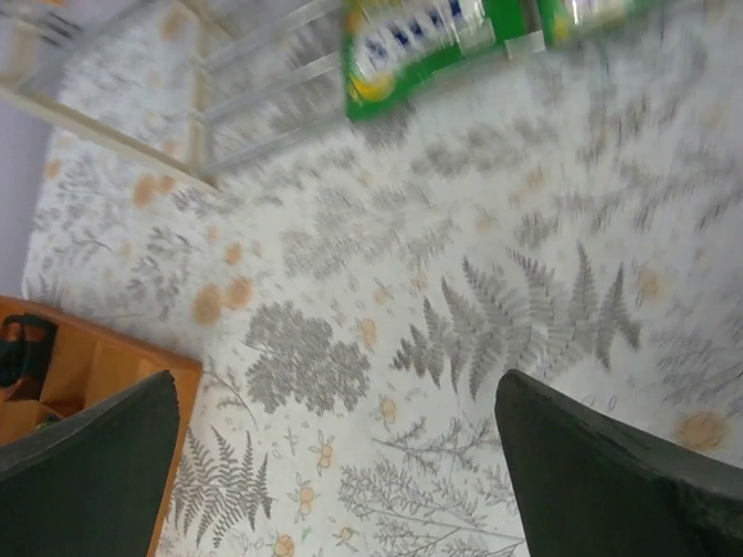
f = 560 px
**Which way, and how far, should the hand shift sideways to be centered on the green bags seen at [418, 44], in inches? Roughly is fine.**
Right 2 in.

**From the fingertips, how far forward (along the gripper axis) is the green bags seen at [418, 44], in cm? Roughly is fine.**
29 cm.

